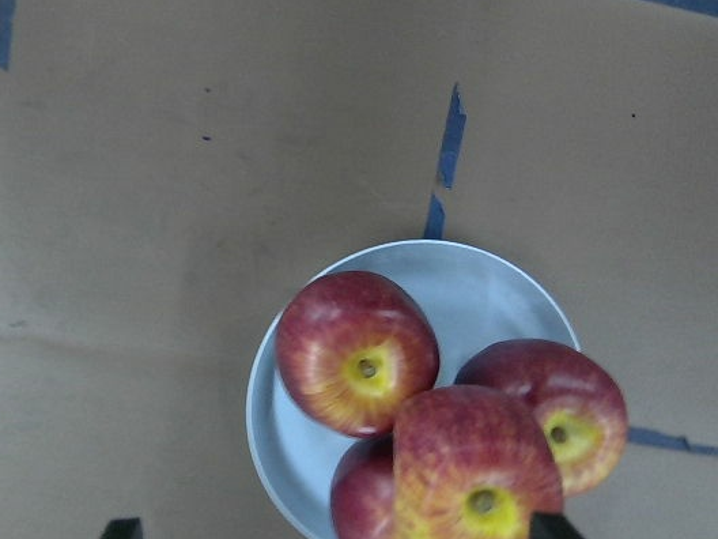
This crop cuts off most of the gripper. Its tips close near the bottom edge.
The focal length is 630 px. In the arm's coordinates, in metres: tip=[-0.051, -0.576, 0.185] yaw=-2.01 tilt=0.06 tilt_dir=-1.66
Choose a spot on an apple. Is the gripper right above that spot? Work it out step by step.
Apple: pixel (356, 349)
Going straight down, the gripper lands at: (299, 412)
Offset right in the image: about 0.024 m
Offset up in the image: about 0.029 m
Image right, in the arm's axes = (cos(yaw), sin(yaw)) = (cos(-2.01), sin(-2.01)) = (-0.425, -0.905)
Image up, in the arm's axes = (-sin(yaw), cos(yaw)) = (0.905, -0.425)
Move = offset right * image right + offset up * image up = 0.024 * (-0.425, -0.905) + 0.029 * (0.905, -0.425) = (0.016, -0.034) m
New position = tip + move = (-0.051, -0.576) + (0.016, -0.034) = (-0.035, -0.610) m
Distance to move = sqrt(0.016^2 + (-0.034)^2) = 0.038 m
Lined up (within 0.02 m)? 0.038 >= 0.02, so no
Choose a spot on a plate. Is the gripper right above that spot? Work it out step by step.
Plate: pixel (477, 298)
Going straight down, the gripper lands at: (299, 412)
Offset right in the image: about 0.099 m
Offset up in the image: about 0.044 m
Image right, in the arm's axes = (cos(yaw), sin(yaw)) = (cos(-2.01), sin(-2.01)) = (-0.425, -0.905)
Image up, in the arm's axes = (-sin(yaw), cos(yaw)) = (0.905, -0.425)
Move = offset right * image right + offset up * image up = 0.099 * (-0.425, -0.905) + 0.044 * (0.905, -0.425) = (-0.002, -0.108) m
New position = tip + move = (-0.051, -0.576) + (-0.002, -0.108) = (-0.053, -0.684) m
Distance to move = sqrt((-0.002)^2 + (-0.108)^2) = 0.108 m
Lined up (within 0.02 m)? 0.108 >= 0.02, so no
